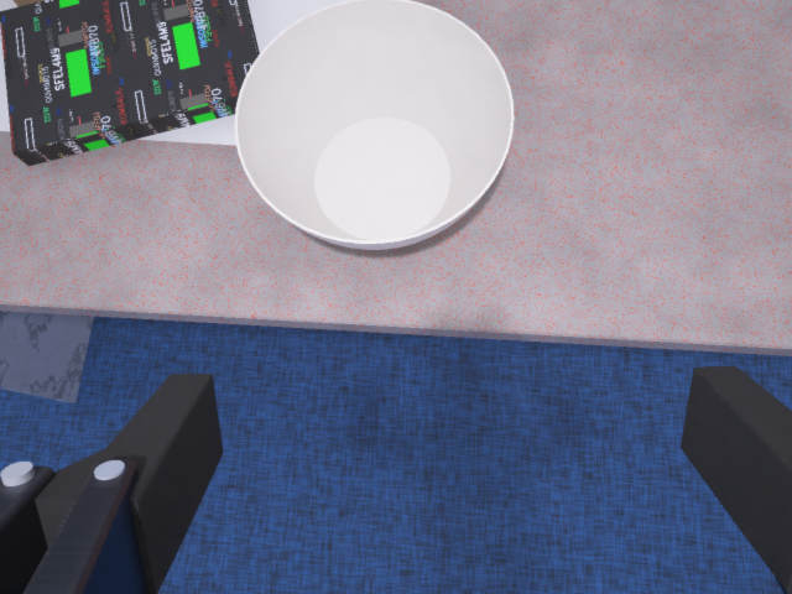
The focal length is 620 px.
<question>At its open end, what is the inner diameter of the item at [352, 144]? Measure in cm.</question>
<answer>About 20.3 cm</answer>
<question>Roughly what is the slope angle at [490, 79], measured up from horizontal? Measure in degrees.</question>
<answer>About 76 deg</answer>
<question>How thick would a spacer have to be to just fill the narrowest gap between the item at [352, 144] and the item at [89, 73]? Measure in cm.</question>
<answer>About 5.2 cm</answer>
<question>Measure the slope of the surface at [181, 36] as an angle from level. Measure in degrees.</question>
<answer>About 0 deg</answer>
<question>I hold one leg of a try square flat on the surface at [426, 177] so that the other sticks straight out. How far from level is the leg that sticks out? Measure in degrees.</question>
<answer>About 90 deg</answer>
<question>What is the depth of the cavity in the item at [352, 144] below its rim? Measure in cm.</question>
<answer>About 10.2 cm</answer>
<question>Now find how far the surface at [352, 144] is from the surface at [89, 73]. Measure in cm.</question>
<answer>About 25.3 cm</answer>
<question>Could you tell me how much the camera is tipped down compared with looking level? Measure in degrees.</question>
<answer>About 74 deg</answer>
